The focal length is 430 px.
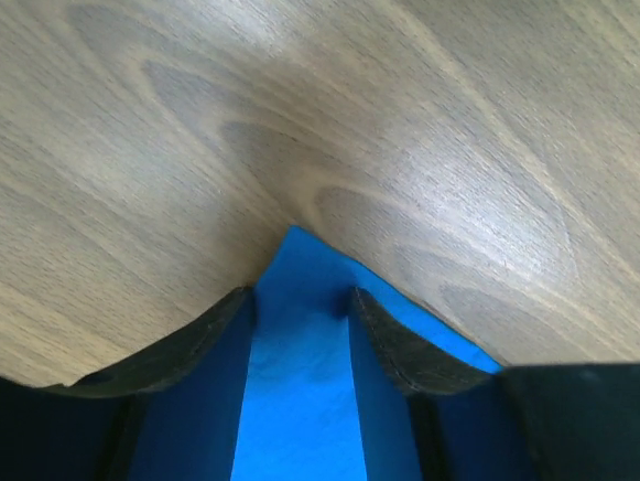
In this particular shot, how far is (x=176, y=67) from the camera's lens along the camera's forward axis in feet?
0.40

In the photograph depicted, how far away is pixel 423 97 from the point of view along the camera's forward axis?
0.421ft

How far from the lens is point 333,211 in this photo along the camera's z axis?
0.457ft

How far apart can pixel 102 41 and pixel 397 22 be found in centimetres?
8.3

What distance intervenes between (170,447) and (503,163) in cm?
12.1

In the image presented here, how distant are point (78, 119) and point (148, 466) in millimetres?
106

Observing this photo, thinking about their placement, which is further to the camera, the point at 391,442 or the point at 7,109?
the point at 7,109

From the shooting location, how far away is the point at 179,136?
0.425ft

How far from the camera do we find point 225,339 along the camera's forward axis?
0.336 feet

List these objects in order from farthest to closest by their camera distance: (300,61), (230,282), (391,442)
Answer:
(230,282)
(300,61)
(391,442)

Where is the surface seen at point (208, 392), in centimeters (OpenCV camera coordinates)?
(-2.3, 3.1, 8.7)

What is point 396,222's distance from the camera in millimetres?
142

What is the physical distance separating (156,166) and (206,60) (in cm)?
3.5

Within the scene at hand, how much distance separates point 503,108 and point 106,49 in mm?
117

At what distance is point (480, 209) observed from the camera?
5.55 inches

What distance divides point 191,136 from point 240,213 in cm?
2.8

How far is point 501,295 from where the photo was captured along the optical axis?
0.15m

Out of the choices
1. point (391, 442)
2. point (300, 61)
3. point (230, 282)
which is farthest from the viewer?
point (230, 282)

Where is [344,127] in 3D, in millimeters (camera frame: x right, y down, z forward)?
(7, -34, 130)

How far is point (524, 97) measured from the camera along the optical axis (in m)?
0.13

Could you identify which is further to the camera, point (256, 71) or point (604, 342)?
point (604, 342)

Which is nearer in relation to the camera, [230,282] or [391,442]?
[391,442]

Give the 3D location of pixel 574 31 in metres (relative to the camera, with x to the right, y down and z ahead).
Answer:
(0.073, -0.060, 0.124)
